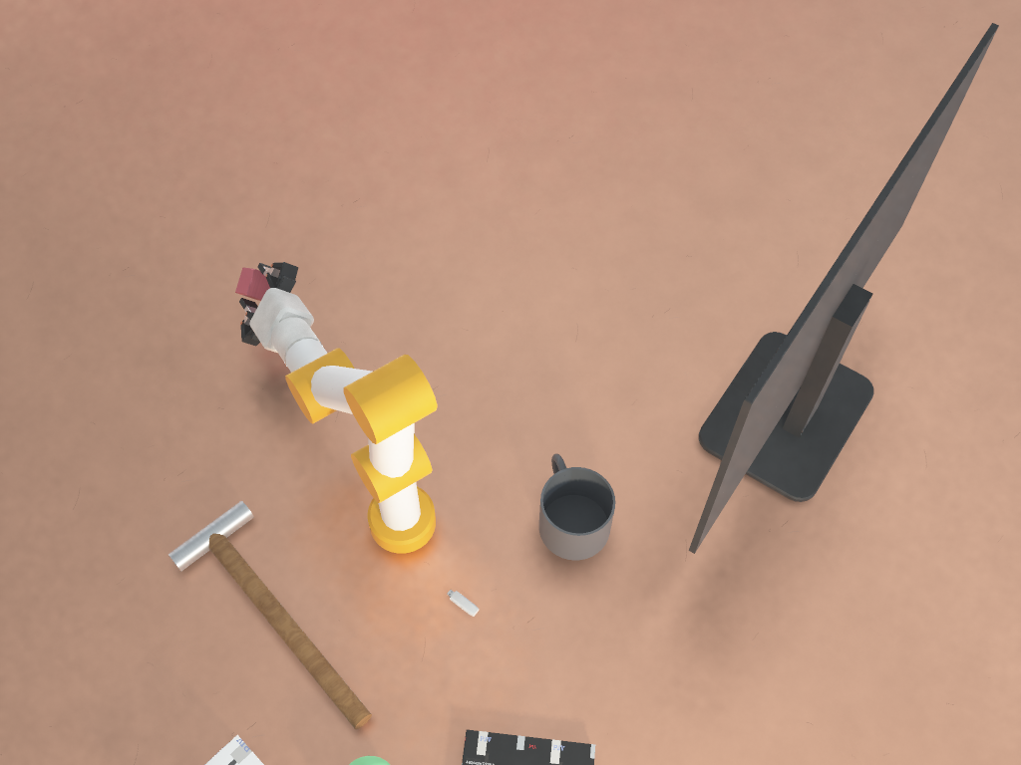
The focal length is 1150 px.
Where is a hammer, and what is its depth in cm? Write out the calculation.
Pixel: (269, 607)
Endpoints: (205, 527), (343, 715)
Size in the image = √((343 − 205)² + (715 − 527)²) = 233 px
Physical size ≈ 29.5 cm
Distance from the camera = focal length × physical size ÷ size in the image = 1150 × 29.5 ÷ 233 = 145.6 cm
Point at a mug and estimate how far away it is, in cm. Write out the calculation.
Pixel: (575, 511)
Endpoints: (564, 558), (586, 468)
Size in the image = √((586 − 564)² + (558 − 468)²) = 93 px
Physical size ≈ 11.5 cm
Distance from the camera = focal length × physical size ÷ size in the image = 1150 × 11.5 ÷ 93 = 142.2 cm
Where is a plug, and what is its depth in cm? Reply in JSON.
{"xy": [463, 603], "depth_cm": 141.0}
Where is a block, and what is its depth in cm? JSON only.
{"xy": [252, 284], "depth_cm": 152.1}
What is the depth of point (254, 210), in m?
1.725
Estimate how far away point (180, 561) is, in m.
1.419
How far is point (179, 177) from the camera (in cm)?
175.6
